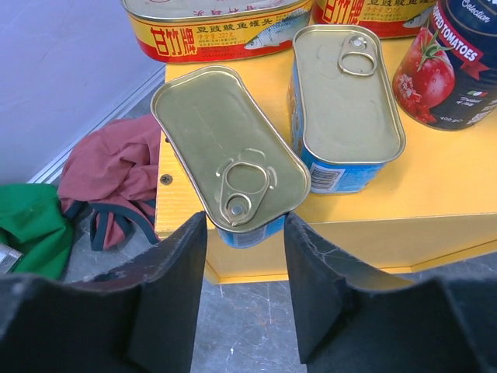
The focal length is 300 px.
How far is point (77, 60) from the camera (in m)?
0.577
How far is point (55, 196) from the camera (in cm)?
54.2
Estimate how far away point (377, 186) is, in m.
0.204
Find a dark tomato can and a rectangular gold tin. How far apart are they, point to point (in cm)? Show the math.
Dark tomato can: pixel (454, 70), depth ≈ 17.9 cm
Rectangular gold tin: pixel (349, 101), depth ≈ 17.4 cm
Gap across the image ≈ 6.8 cm
Depth gap = 17.9 - 17.4 = 0.5 cm
Total distance = sqrt(gap across the image^2 + depth gap^2) = sqrt(6.8^2 + 0.5^2) = 6.8 cm
